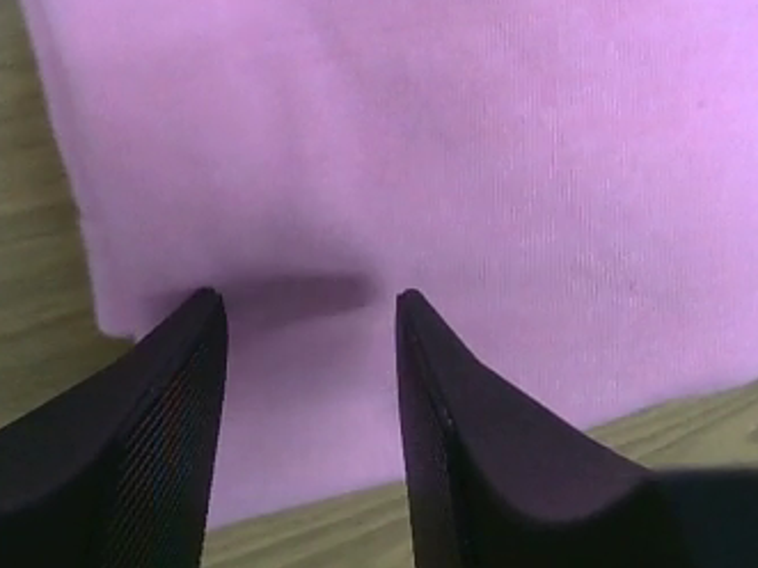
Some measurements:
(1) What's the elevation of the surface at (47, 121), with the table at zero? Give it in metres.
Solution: It's 0.000 meters up.
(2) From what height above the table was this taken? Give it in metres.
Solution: It's 0.146 meters up.
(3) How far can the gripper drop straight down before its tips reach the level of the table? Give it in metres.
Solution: I'd estimate 0.017 meters.
